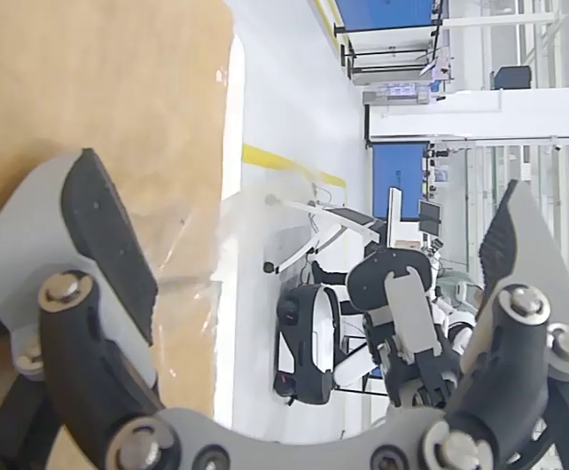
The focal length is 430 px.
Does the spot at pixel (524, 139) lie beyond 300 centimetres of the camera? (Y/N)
Y
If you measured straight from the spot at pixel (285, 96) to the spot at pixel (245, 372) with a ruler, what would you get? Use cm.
~179 centimetres
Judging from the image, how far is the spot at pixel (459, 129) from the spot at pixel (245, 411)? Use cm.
~522 centimetres
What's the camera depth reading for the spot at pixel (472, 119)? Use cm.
~601 centimetres
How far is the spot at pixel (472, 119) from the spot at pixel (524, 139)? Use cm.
~92 centimetres
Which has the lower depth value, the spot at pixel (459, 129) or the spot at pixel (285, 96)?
the spot at pixel (285, 96)
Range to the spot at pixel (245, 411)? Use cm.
~250 centimetres
